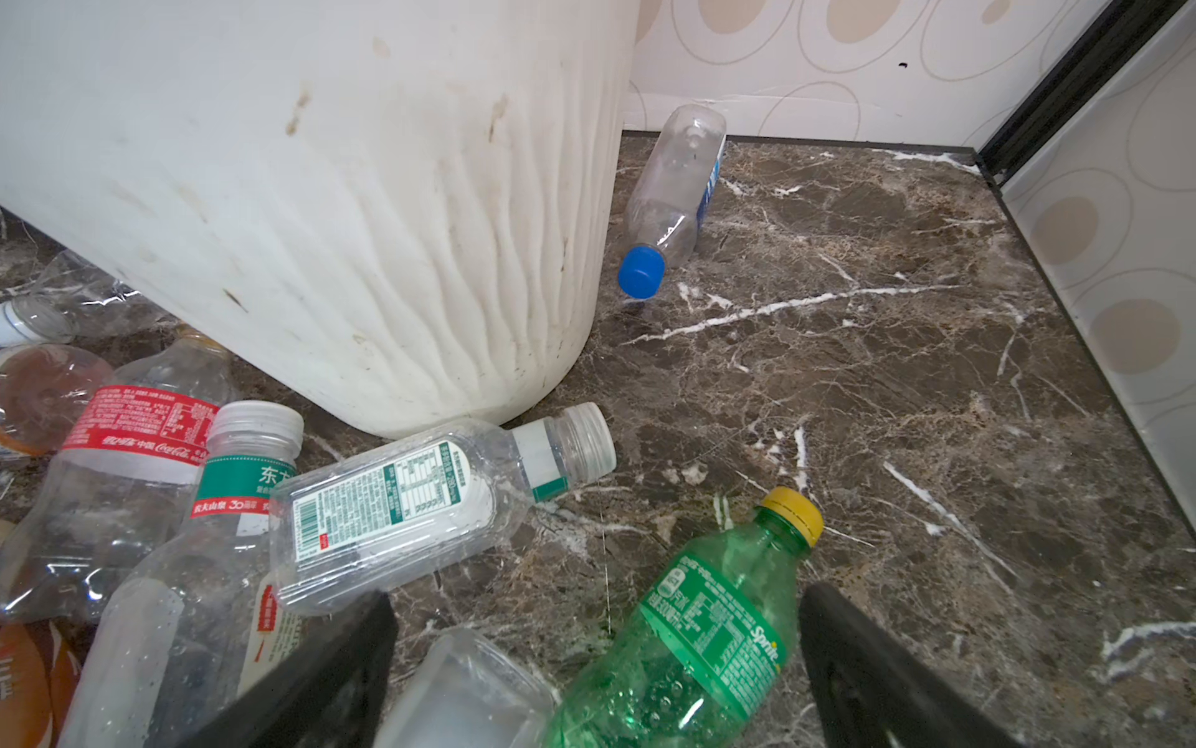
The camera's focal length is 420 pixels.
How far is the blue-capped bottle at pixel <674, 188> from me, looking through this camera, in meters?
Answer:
0.298 m
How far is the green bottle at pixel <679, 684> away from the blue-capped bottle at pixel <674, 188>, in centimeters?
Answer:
27.3 cm
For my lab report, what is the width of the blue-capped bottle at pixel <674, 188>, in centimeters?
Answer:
5.3 cm
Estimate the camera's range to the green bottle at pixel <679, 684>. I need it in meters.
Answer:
0.167 m
